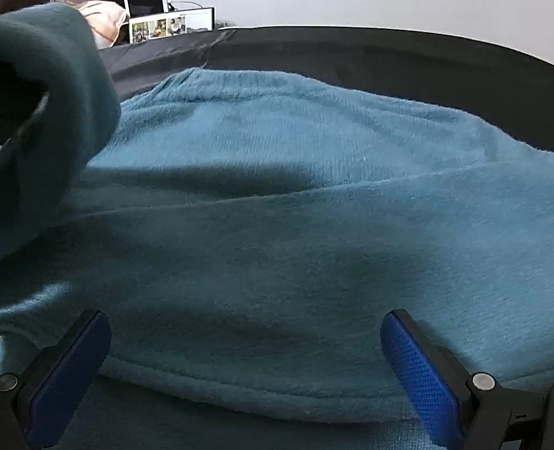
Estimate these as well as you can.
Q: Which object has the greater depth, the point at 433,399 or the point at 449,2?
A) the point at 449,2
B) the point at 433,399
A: A
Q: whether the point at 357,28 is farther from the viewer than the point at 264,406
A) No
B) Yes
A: B
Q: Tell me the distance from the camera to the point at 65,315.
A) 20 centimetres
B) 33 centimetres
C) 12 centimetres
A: C
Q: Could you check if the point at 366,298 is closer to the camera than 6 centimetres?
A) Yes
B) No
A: B
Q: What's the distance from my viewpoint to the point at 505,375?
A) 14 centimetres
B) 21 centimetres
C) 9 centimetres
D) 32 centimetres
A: C
